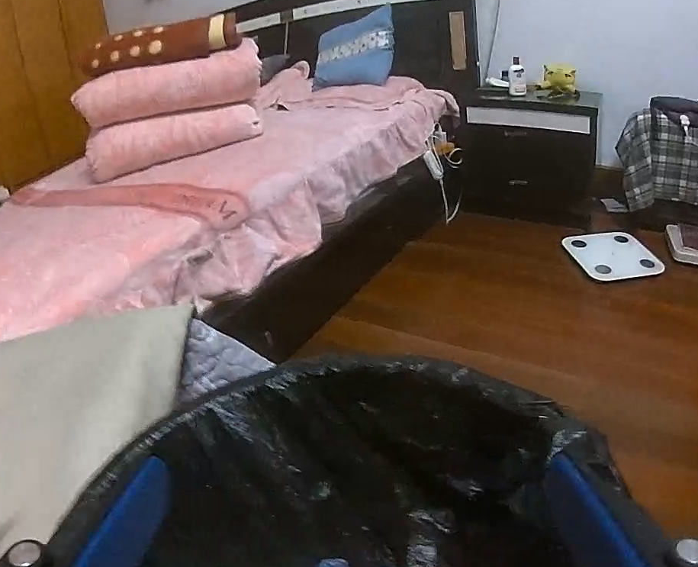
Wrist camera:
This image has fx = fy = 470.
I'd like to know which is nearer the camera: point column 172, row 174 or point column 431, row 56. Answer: point column 172, row 174
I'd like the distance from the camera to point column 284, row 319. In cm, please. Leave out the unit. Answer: 112
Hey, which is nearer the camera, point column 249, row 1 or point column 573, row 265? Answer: point column 573, row 265
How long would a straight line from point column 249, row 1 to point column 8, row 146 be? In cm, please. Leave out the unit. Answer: 194
